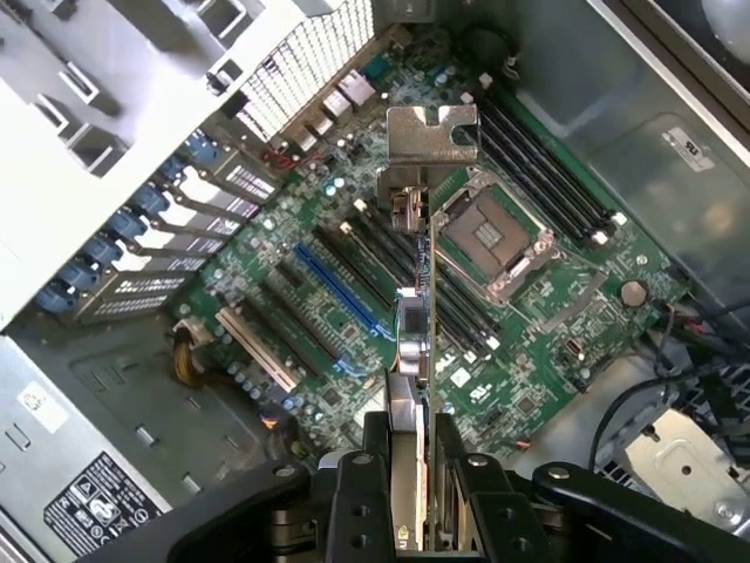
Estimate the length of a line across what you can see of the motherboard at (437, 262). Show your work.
Physical span ≈ 30.6 cm
Edge pixels: (284, 410), (560, 144)
Span in pixels = √((560 - 284)² + (410 - 144)²) = 383 px
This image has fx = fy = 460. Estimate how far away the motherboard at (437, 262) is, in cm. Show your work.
Depth = focal length × physical span / span in pixels = 460 × 30.6 / 383 = 36.8 cm
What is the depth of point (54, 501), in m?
0.238
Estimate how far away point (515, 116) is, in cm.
35.9
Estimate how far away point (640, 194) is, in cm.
33.0
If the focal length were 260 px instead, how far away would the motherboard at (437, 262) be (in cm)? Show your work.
Depth = focal length × physical span / span in pixels = 260 × 30.6 / 383 = 20.8 cm
